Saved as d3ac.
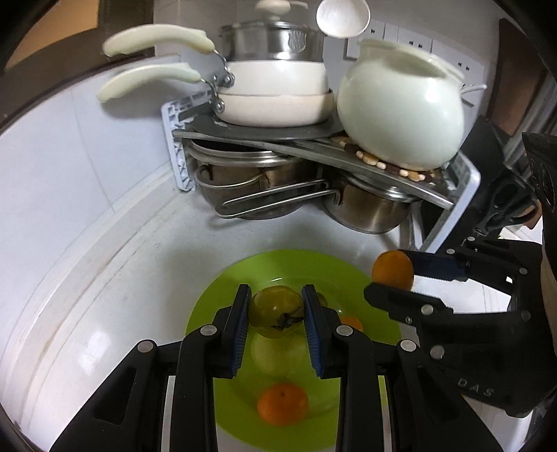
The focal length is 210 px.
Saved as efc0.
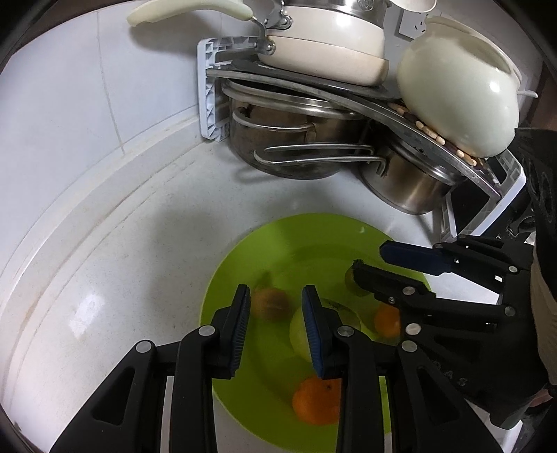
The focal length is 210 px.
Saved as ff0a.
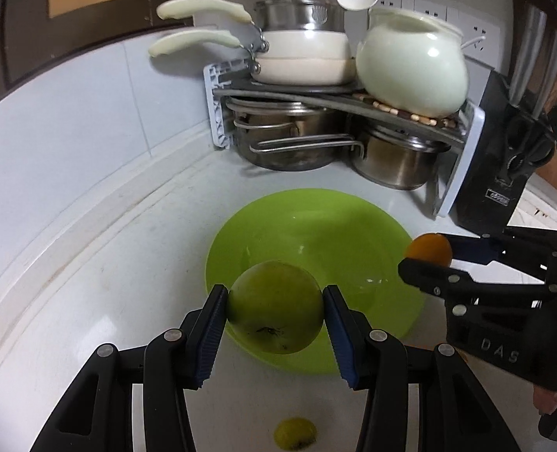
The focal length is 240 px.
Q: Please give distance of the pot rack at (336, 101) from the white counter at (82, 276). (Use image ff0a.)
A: 39.3 cm
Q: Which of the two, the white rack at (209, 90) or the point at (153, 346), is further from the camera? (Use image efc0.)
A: The white rack at (209, 90)
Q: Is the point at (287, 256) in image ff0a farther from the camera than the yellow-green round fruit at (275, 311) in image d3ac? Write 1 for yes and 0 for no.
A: 1
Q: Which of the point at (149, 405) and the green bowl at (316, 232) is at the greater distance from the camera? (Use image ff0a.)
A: The green bowl at (316, 232)
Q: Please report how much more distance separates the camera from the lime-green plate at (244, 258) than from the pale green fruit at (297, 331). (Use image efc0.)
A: 5.3 cm
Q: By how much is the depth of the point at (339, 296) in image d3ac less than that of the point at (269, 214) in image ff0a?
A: 5.5 cm
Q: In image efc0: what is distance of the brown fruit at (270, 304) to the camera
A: 15.6 cm
